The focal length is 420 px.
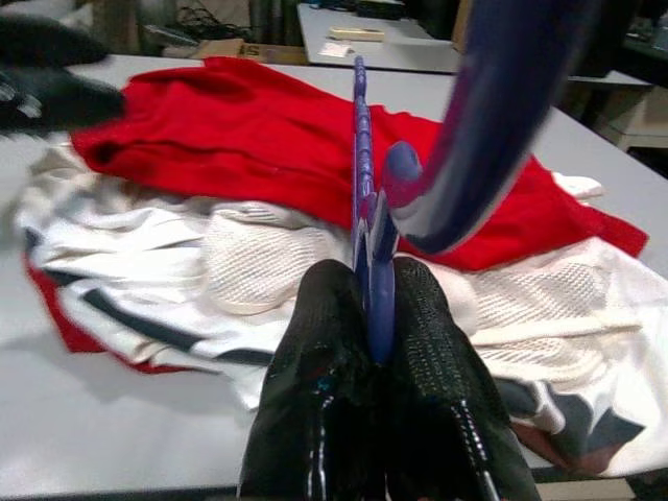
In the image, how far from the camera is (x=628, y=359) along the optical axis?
0.730 ft

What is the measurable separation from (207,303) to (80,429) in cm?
7.9

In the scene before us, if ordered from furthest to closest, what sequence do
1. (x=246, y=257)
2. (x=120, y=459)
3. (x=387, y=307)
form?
(x=246, y=257)
(x=120, y=459)
(x=387, y=307)

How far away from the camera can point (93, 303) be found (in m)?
0.216

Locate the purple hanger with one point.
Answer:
(362, 157)

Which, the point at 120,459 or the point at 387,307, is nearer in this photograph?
the point at 387,307

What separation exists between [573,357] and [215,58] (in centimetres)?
34.9

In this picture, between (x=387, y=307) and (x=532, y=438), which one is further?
(x=532, y=438)

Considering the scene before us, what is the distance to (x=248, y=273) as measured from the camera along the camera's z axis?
8.85 inches

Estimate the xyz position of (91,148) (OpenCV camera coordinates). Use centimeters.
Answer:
(-15.1, -6.1, 26.0)

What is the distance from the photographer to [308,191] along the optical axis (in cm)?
25.0

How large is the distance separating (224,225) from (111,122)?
3.49 inches

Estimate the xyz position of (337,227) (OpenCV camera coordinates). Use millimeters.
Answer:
(2, -12, 250)

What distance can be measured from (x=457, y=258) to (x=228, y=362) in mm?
130

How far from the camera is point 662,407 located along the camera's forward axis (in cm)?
20.9

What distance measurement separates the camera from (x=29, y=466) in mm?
179

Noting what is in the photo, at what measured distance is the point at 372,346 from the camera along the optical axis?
2.61 inches

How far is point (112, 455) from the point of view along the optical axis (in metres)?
0.185
